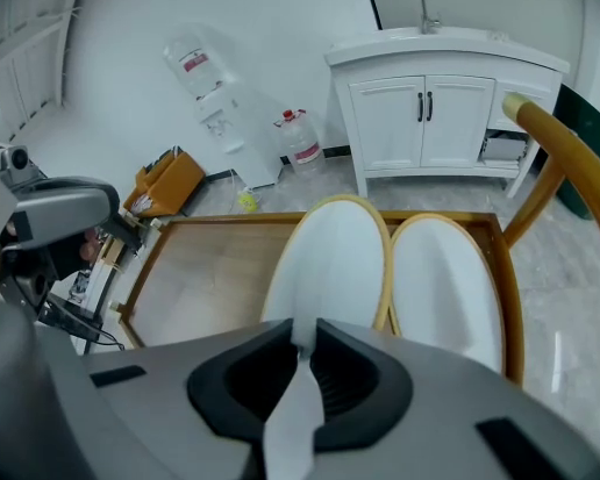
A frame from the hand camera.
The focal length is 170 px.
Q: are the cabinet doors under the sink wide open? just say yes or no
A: no
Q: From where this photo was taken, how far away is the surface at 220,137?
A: 113.5 centimetres
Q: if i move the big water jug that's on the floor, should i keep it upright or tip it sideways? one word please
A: upright
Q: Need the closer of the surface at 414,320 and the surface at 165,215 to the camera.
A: The surface at 414,320
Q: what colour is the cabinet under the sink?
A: white
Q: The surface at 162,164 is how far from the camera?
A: 157.8 centimetres
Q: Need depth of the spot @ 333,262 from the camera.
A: 13.5 centimetres
